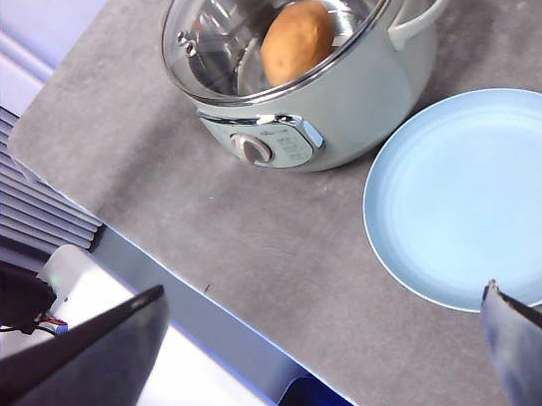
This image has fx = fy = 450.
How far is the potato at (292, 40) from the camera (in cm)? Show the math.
True span ≈ 7.5 cm
Edges: (261, 58), (330, 19)
Apparent span = √((330 - 261)² + (58 - 19)²) = 79 px
Depth = focal length × true span / apparent span = 450 × 7.5 / 79 = 42.7 cm
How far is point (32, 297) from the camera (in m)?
0.52
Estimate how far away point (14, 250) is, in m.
1.42
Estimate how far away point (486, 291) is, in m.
0.14
